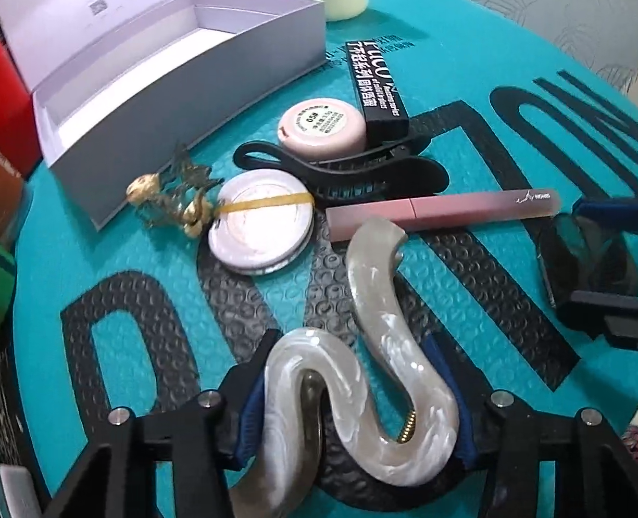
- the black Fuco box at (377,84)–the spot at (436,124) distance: 46 mm.
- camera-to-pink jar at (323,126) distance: 158 mm.
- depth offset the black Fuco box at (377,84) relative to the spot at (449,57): -54 mm.
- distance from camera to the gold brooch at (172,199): 140 mm.
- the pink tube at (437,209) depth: 140 mm.
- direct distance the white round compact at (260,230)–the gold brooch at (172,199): 47 mm.
